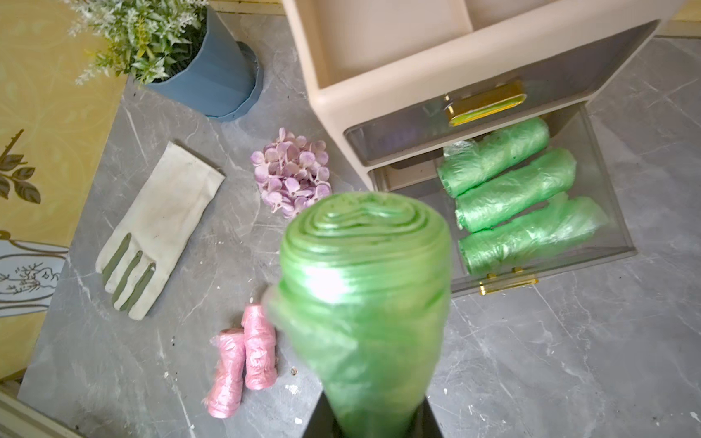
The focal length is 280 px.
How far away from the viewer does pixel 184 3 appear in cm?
32.3

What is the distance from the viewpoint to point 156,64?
33.3 centimetres

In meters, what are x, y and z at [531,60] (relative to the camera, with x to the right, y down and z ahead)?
(0.102, -0.083, 0.150)

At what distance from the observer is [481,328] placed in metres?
0.34

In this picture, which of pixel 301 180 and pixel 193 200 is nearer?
pixel 301 180

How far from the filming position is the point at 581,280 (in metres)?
0.32

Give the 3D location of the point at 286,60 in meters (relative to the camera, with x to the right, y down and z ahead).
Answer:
(-0.108, -0.255, 0.486)

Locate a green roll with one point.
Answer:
[365,270]

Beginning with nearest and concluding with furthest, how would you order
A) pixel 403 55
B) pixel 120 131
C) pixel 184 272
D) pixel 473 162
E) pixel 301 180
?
pixel 403 55 → pixel 473 162 → pixel 301 180 → pixel 184 272 → pixel 120 131

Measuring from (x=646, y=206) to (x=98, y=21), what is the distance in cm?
65.0

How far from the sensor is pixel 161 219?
48.0 cm

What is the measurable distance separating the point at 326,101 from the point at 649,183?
414 mm

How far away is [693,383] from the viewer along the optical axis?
0.910 feet

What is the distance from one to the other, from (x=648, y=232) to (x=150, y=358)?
2.313 feet

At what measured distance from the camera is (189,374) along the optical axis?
1.417 feet

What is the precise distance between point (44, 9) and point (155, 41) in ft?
0.91

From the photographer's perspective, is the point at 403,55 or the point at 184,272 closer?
the point at 403,55

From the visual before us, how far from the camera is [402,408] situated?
68 millimetres
